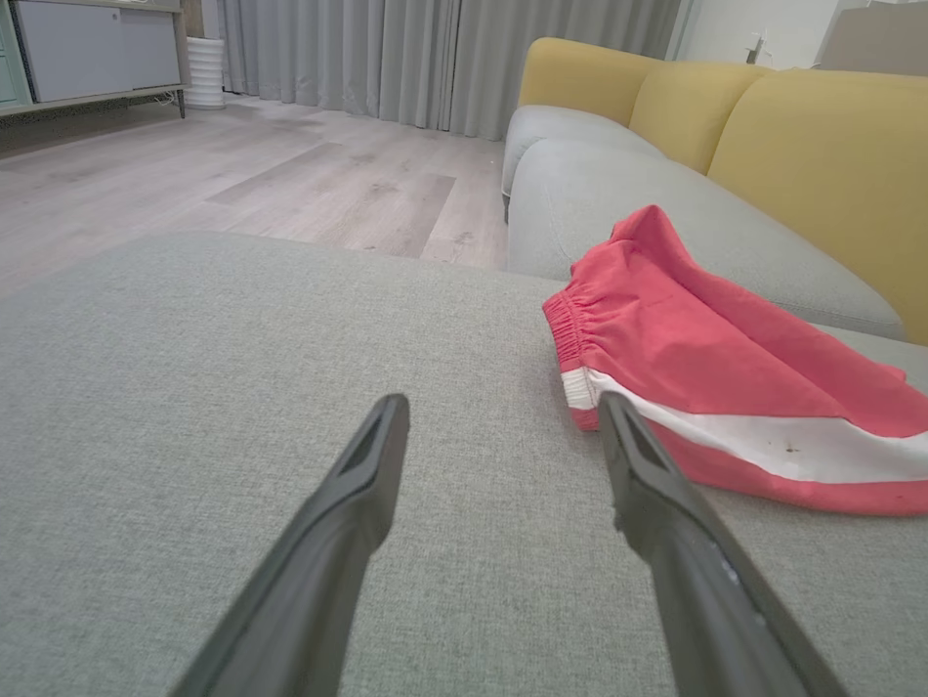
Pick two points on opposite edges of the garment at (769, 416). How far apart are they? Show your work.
Physical size: about 22.4 cm
Endpoints: (568, 284), (918, 514)
Size in pixels = sqrt((918 - 568)^2 + (514 - 284)^2) = 419 px
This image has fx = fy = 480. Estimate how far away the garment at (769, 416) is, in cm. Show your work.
Depth = focal length * physical size / size in pixels = 480 * 22.4 / 419 = 25.7 cm
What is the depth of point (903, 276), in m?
0.761
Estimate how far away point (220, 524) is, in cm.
19.1
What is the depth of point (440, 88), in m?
3.334
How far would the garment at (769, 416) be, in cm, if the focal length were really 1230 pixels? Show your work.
Depth = focal length * physical size / size in pixels = 1230 * 22.4 / 419 = 65.8 cm
